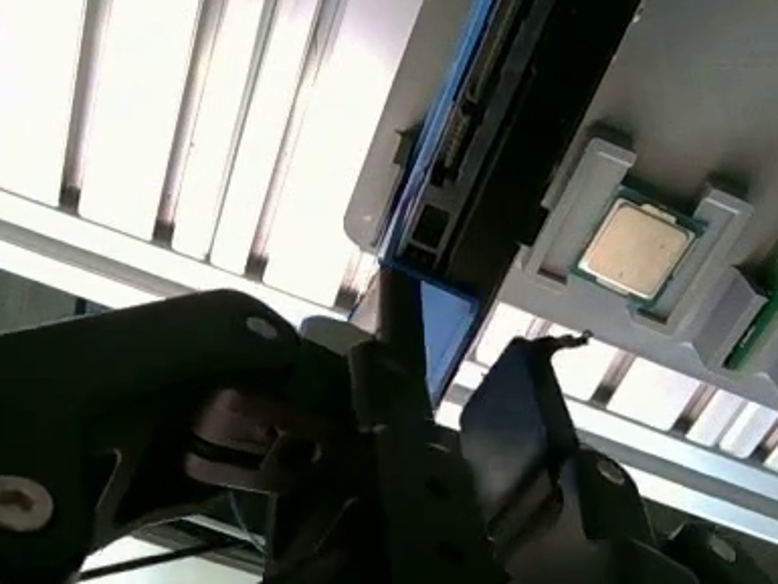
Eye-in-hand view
Operator: How wide is the square silver processor chip from the gripper's point of view?
Robot: Approximately 1.2 in.
